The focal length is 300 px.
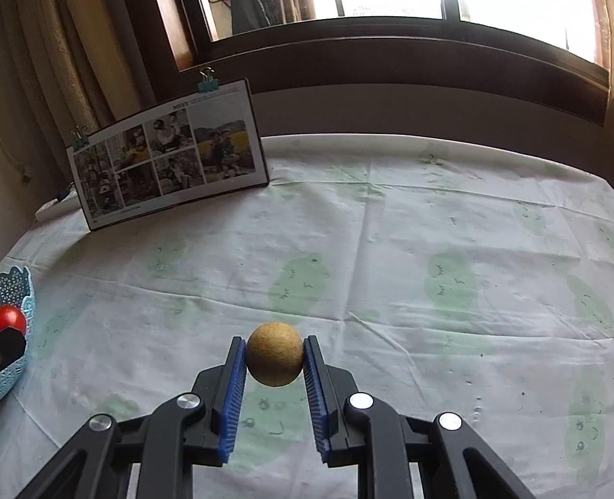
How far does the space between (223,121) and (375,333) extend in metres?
0.303

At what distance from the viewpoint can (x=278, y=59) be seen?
607mm

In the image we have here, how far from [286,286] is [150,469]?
0.630 feet

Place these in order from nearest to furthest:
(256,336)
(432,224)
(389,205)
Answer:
1. (256,336)
2. (432,224)
3. (389,205)

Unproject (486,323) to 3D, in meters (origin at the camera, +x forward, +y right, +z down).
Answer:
(0.182, 0.133, 0.051)

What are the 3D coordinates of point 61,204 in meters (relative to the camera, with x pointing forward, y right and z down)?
(0.453, -0.507, -0.108)

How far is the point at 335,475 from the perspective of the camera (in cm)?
12.3

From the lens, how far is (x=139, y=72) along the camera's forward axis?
650mm

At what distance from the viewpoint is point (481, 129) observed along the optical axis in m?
0.566

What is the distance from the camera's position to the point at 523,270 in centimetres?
21.0

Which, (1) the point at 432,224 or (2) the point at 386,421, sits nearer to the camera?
(2) the point at 386,421

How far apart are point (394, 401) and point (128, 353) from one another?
0.204m

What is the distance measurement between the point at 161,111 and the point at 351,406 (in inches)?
15.43

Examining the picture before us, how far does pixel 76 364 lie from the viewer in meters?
0.189

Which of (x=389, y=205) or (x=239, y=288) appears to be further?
(x=389, y=205)

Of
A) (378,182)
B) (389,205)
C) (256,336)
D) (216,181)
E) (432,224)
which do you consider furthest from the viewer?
(216,181)

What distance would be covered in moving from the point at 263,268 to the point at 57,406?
0.756 feet

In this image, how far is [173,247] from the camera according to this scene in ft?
0.986

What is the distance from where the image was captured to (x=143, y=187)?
14.10 inches

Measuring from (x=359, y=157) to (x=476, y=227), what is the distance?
0.194 meters

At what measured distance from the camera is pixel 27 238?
0.427 meters

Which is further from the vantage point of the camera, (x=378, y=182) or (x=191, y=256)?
(x=378, y=182)

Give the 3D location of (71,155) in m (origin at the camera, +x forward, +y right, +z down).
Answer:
(0.323, -0.349, -0.153)
